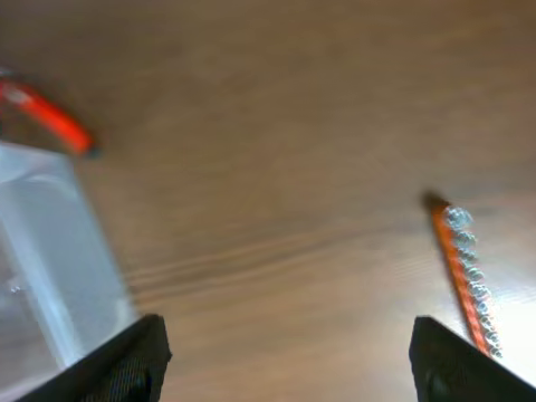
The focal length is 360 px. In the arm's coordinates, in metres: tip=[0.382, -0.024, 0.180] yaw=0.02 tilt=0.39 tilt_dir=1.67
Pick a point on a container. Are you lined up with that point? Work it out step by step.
Container: at (24, 344)
Where the gripper would land: (293, 233)
Error right in the image: about -0.224 m
Error up in the image: about -0.097 m
Image right, in the arm's axes = (cos(yaw), sin(yaw)) = (cos(0.02), sin(0.02)) = (1.000, 0.020)
Image up, in the arm's axes = (-sin(yaw), cos(yaw)) = (-0.020, 1.000)
Move = error right * image right + error up * image up = -0.224 * (1.000, 0.020) + (-0.097) * (-0.020, 1.000) = (-0.222, -0.101) m
New position = tip + move = (0.382, -0.024) + (-0.222, -0.101) = (0.160, -0.125) m
Length of the move = sqrt((-0.222)^2 + (-0.101)^2) = 0.244 m
Lined up (within 0.02 m)? 0.244 >= 0.02, so no
